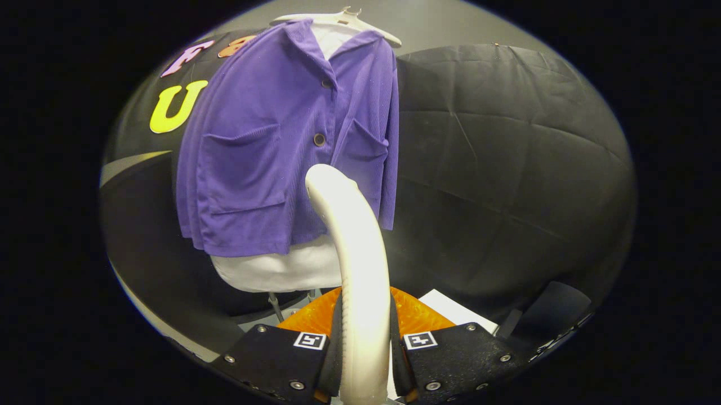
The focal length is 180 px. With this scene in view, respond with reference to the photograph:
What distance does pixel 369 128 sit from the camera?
199 mm

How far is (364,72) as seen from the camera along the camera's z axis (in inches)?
6.67

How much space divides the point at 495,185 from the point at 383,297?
1.700 feet

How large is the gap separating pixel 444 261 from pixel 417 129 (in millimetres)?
575

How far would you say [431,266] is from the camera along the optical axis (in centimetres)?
63.9

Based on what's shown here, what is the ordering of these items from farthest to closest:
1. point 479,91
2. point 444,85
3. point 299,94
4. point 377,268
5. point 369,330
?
point 444,85 > point 479,91 > point 299,94 > point 377,268 > point 369,330

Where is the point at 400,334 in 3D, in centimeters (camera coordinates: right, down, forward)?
(1.7, 7.2, 7.1)

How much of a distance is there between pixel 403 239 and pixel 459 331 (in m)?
0.688

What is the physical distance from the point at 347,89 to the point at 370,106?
0.038 m

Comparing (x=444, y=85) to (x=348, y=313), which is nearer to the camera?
(x=348, y=313)

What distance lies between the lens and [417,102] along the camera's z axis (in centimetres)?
62.0

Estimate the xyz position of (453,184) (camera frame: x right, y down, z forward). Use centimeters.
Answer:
(28.6, -9.4, 55.0)

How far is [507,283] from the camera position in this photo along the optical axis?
1.355 ft

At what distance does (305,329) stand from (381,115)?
253 millimetres

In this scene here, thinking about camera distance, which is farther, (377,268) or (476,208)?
(476,208)

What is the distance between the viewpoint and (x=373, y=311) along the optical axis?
0.310 ft

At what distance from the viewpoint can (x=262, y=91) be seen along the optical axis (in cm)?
12.8

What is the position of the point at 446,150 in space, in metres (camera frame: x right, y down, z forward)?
(0.274, -0.231, 0.554)

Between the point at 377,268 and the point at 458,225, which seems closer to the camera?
the point at 377,268

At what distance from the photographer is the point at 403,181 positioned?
2.342 ft

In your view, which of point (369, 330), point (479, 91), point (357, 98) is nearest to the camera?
point (369, 330)

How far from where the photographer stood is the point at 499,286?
435 mm

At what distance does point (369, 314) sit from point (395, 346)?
1.31 inches
